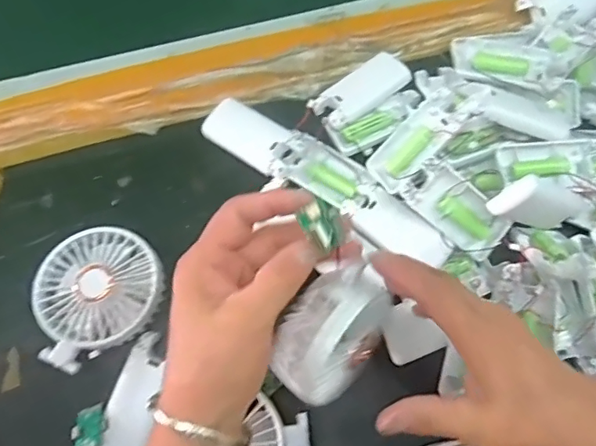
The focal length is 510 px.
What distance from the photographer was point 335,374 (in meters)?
0.334

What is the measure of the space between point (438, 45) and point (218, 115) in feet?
0.769

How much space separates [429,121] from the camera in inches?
16.75

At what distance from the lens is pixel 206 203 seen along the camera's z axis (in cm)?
45.4

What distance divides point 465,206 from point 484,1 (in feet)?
0.769

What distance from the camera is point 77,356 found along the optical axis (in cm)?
40.5

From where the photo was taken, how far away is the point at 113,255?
414mm

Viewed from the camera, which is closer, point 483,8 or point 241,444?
point 241,444

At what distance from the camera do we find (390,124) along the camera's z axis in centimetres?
45.8

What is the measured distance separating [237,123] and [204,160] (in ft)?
0.146

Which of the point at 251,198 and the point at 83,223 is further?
the point at 83,223

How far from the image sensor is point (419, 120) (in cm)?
42.8

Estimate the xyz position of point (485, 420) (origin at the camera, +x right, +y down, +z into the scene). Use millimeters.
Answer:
(101, 106, 277)

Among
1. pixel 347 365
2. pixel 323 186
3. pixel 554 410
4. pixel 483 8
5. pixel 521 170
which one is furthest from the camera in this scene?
pixel 483 8

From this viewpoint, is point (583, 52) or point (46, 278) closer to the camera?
point (46, 278)

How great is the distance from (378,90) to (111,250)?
27.3cm

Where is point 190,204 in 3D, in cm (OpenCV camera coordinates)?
(-9.1, -1.7, 45.6)

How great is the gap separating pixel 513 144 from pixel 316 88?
19.1cm

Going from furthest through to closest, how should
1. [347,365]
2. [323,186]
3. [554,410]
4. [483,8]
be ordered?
[483,8] > [323,186] > [347,365] > [554,410]

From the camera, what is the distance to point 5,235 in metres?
0.463

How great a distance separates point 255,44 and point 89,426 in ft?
1.122

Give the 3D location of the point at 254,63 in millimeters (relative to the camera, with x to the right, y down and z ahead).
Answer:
(-40, -151, 479)

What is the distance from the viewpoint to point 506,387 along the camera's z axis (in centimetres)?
27.2
